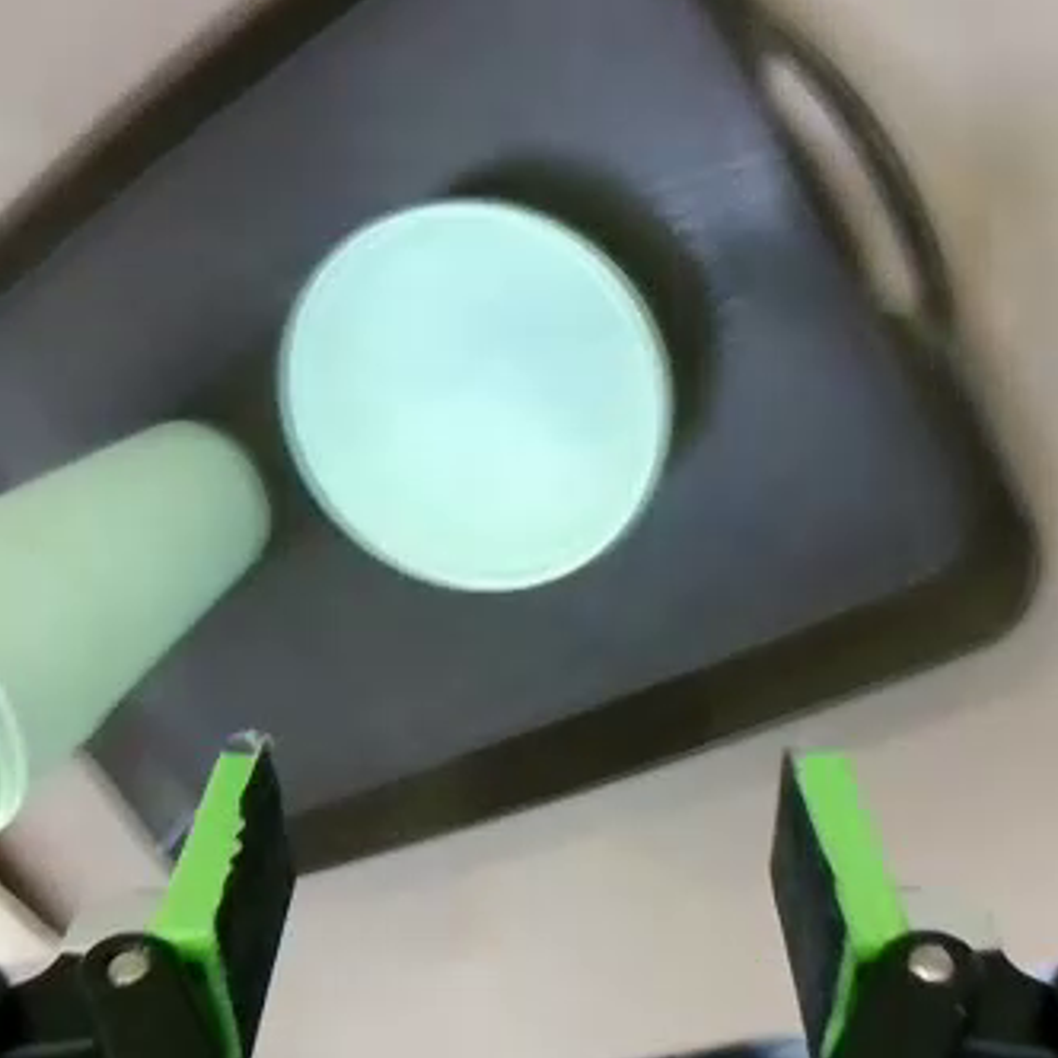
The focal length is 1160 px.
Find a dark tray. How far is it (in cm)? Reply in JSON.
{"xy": [546, 36], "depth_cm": 33.8}
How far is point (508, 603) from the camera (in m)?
0.412
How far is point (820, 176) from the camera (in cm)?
32.3
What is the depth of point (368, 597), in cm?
43.0
